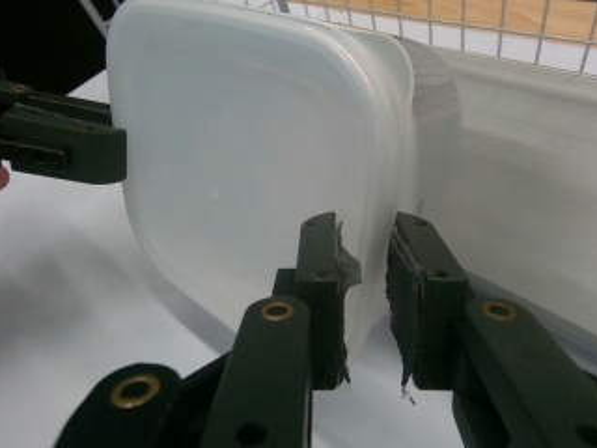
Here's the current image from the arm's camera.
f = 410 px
For point (131, 180) versus the container @ (243, 150), the deeper object is point (131, 180).
The estimated depth of point (349, 176) from the camera is 10.0 centimetres.
The image puts point (379, 355) at a depth of 17.9 centimetres.
Point (116, 228) has a depth from the camera of 28.5 centimetres.
Along the camera's viewing axis, point (109, 114) is 19.9 centimetres out.
Point (334, 58) sits 9.2 centimetres from the camera.
